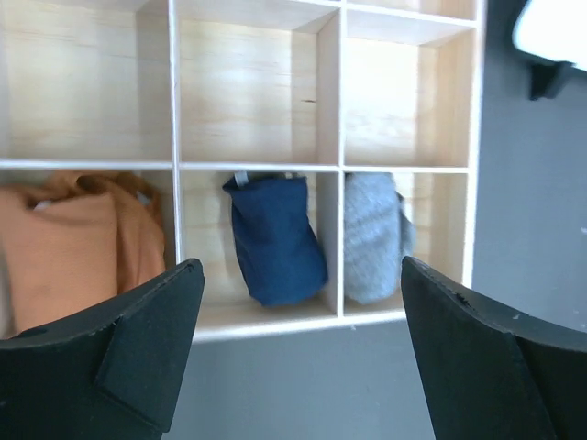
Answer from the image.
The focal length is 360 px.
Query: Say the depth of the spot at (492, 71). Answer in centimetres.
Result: About 32.8 centimetres.
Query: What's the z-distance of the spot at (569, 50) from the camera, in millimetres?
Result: 293 millimetres, roughly.
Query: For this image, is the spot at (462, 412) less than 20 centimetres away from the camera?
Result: yes
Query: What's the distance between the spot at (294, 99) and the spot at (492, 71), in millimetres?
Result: Estimated: 193 millimetres.
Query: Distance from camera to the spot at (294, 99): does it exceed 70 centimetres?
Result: no
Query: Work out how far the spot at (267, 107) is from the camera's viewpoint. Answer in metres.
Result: About 0.277 metres.
